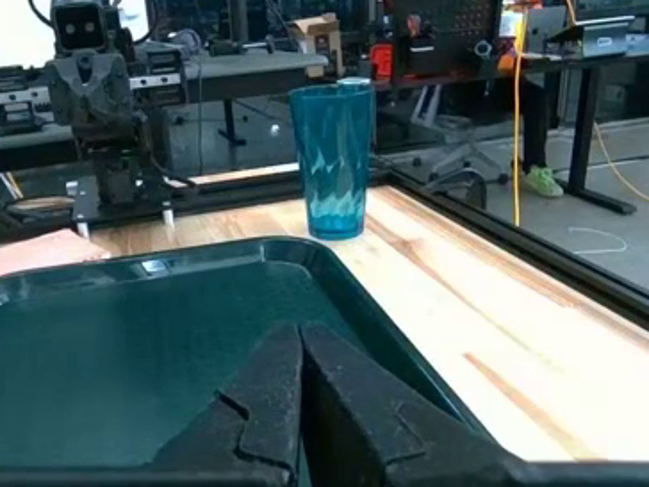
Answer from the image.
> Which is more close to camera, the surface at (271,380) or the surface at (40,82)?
surface at (271,380)
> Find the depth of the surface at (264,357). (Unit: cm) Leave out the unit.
8.7
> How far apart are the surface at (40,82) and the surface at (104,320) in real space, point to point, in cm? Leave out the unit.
24.9
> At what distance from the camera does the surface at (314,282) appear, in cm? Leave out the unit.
54.5
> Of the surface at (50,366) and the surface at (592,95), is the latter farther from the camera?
Yes.
